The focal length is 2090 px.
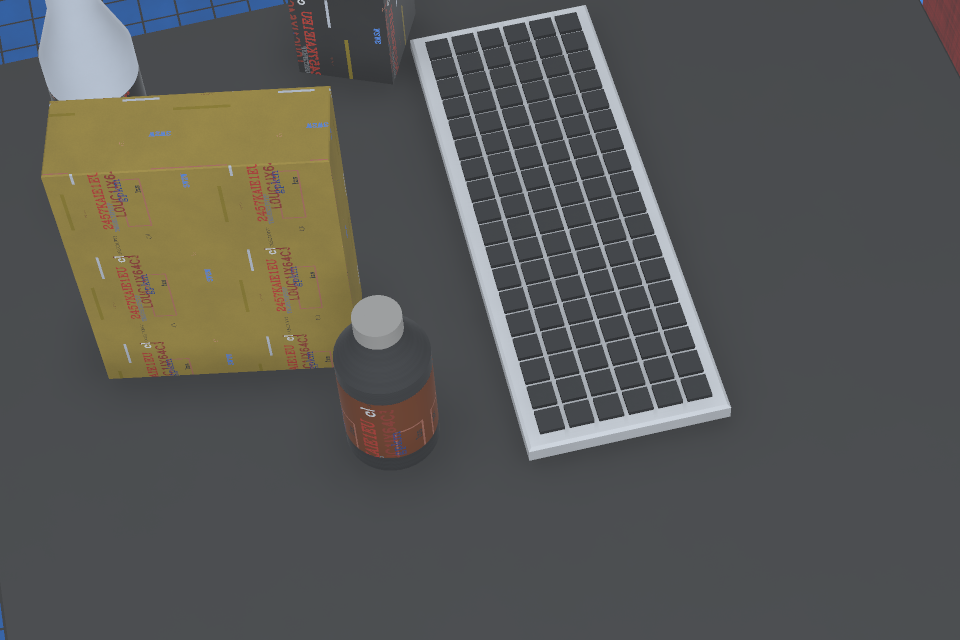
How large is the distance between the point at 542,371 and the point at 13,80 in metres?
0.467

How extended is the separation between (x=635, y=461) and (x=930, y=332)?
214 millimetres

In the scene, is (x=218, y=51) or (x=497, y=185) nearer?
(x=497, y=185)

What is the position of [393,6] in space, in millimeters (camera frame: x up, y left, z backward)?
(218, 60, -1455)

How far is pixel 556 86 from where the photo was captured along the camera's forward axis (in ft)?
4.794

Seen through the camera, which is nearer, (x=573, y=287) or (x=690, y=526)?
(x=690, y=526)

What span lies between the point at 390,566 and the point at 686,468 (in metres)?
0.193

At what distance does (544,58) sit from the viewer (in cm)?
148.1

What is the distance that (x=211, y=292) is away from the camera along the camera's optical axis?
1281mm

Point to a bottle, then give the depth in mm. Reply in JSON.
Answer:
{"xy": [386, 386], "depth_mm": 1233}

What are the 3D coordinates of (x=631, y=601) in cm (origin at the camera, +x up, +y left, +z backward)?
(-16.7, -9.0, -124.5)

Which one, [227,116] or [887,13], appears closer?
[227,116]

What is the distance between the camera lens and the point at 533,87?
4.795 ft

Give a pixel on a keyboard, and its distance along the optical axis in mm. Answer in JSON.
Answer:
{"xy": [565, 235], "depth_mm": 1385}

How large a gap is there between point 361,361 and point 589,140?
288mm

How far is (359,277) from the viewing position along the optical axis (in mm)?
1369

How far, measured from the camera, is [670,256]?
137.5 centimetres

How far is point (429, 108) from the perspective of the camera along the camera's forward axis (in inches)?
57.58

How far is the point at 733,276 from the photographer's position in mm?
1380
